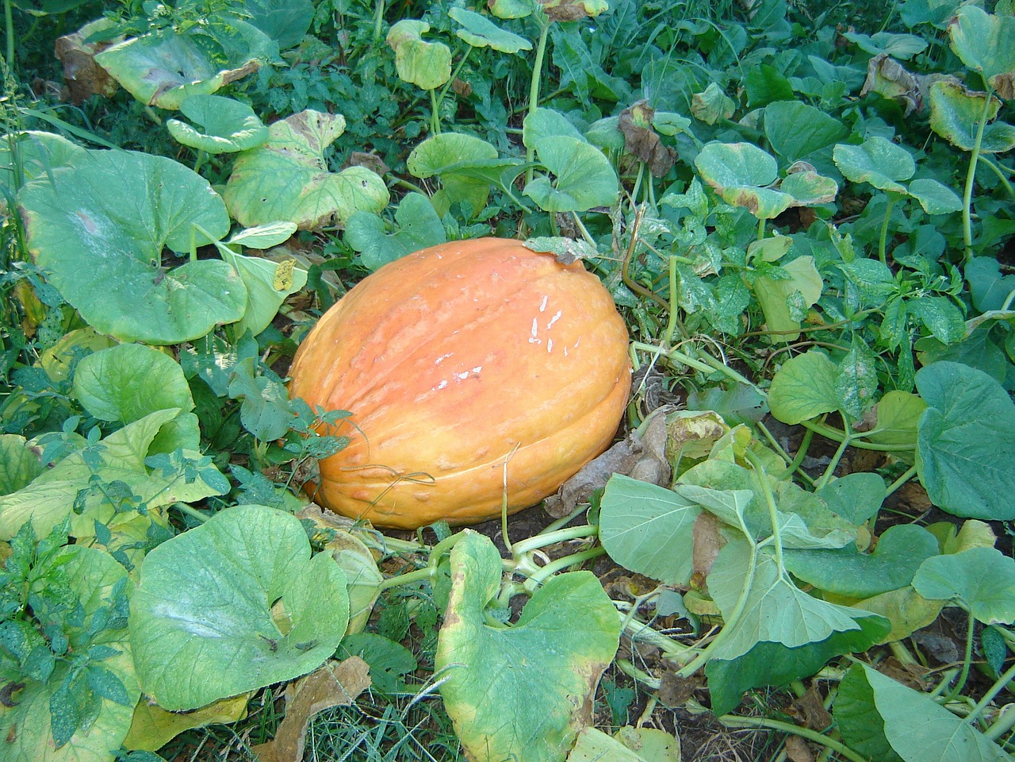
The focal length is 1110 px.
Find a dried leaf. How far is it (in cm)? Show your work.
Location: (645, 138)
Edges: (627, 108), (665, 174)
Size in the image = sqrt((665 - 627)**2 + (174 - 108)**2) = 76 px
Actual size ~ 10.8 cm
Distance from the camera = focal length * actual size / size in the image = 1110 * 10.8 / 76 = 157.7 cm
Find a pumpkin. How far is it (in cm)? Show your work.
Location: (463, 384)
Edges: (311, 485), (622, 320)
Size in the image = sqrt((622 - 311)**2 + (485 - 320)**2) = 352 px
Actual size ~ 40.4 cm
Distance from the camera = focal length * actual size / size in the image = 1110 * 40.4 / 352 = 127.4 cm
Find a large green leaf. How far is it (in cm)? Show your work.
Location: (132, 246)
Edges: (40, 177), (231, 321)
Size in the image = sqrt((231 - 40)**2 + (321 - 177)**2) = 239 px
Actual size ~ 27.1 cm
Distance from the camera = focal length * actual size / size in the image = 1110 * 27.1 / 239 = 125.9 cm
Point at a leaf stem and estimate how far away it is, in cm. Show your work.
Location: (972, 176)
Edges: (967, 261), (986, 86)
Size in the image = sqrt((986 - 967)**2 + (261 - 86)**2) = 176 px
Actual size ~ 24.2 cm
Distance from the camera = focal length * actual size / size in the image = 1110 * 24.2 / 176 = 152.6 cm
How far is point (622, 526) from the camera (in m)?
1.221
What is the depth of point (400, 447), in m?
1.230
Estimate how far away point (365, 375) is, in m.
1.259
